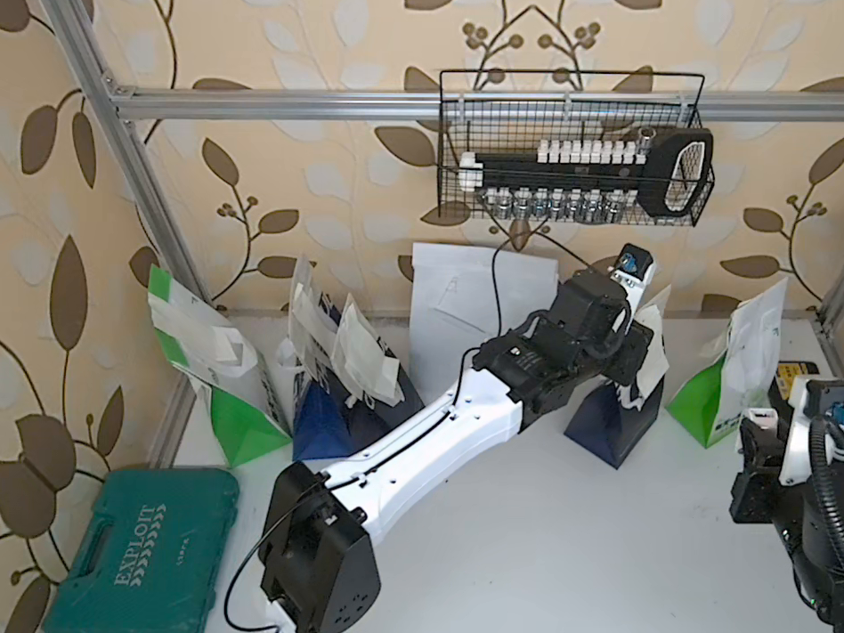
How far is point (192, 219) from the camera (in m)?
1.106
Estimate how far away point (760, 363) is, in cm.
96.4
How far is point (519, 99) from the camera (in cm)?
92.0
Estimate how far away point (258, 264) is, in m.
1.188
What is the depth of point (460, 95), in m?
0.924
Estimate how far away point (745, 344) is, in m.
0.929
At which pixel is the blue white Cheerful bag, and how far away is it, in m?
(313, 313), 0.947 m
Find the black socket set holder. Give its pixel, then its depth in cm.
(662, 170), 84.8 cm
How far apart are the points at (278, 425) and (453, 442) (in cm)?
53.7
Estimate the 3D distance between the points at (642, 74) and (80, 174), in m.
0.796
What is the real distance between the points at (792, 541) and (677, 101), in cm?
65.8
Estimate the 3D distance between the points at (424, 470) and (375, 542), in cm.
6.8
